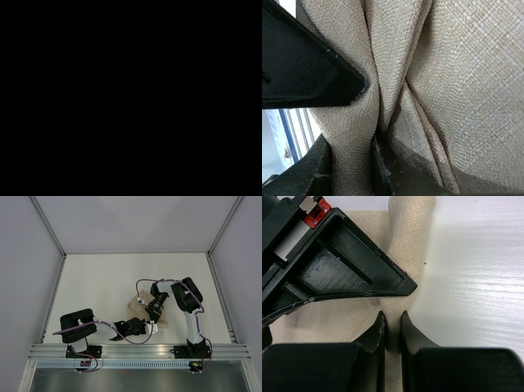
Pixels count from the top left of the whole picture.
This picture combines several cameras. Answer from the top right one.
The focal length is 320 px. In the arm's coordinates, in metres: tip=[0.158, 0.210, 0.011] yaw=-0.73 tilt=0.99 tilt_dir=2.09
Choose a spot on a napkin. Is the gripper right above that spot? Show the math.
Napkin: at (519, 46)
Where the gripper would land: (373, 128)
Gap right in the picture ~ 0.060 m
Gap up in the picture ~ 0.068 m
Picture right, in the arm's axes = (cos(yaw), sin(yaw)) = (cos(-0.73), sin(-0.73)) = (0.745, -0.667)
Picture up, in the arm's axes = (-sin(yaw), cos(yaw)) = (0.667, 0.745)
Move = gap right * picture right + gap up * picture up = 0.060 * (0.745, -0.667) + 0.068 * (0.667, 0.745) = (0.090, 0.011) m
New position = tip + move = (0.158, 0.210) + (0.090, 0.011) = (0.248, 0.221) m
Length of the move = sqrt(0.090**2 + 0.011**2) = 0.091 m
Lined up (within 0.02 m)? 0.091 >= 0.02, so no
